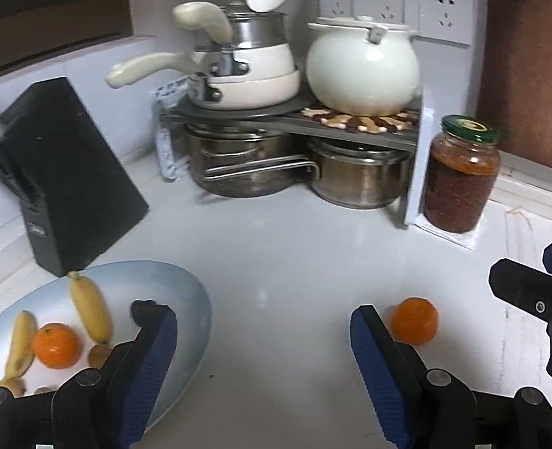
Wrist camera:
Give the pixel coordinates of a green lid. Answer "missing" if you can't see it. (470, 129)
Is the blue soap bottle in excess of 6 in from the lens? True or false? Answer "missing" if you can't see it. missing
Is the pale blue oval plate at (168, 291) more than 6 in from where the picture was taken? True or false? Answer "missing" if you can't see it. true
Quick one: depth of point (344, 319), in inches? 12.9 in
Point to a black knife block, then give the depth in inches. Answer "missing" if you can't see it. (68, 174), 13.1 in
